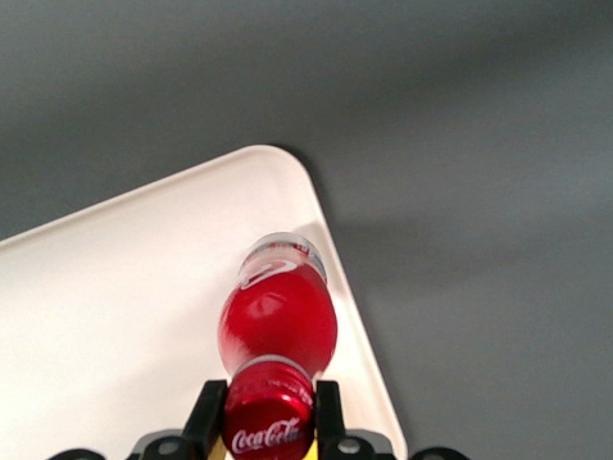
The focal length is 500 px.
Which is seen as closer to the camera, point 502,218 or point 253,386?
point 253,386

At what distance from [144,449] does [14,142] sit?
30.0 cm

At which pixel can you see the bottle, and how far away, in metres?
[276,322], 0.173 metres

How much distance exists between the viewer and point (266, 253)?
0.821 feet

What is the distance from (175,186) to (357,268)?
135 millimetres

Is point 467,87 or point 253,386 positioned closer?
point 253,386

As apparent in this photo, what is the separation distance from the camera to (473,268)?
1.092ft

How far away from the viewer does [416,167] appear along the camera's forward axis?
0.328m

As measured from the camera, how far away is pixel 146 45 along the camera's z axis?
325 millimetres

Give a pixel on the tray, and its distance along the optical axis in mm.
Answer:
(46, 328), 346 mm

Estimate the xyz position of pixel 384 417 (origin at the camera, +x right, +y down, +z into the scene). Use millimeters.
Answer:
(54, 131, 344)

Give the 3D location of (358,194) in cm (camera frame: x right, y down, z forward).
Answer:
(3.4, -2.4, 33.0)

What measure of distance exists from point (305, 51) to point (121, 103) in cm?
12.8

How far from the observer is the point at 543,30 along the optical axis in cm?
31.7

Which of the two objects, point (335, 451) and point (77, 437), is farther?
point (77, 437)

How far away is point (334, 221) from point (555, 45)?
7.08 inches

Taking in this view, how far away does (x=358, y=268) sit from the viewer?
1.099 feet

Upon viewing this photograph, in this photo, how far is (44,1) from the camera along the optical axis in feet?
1.063

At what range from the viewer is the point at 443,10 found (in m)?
0.318
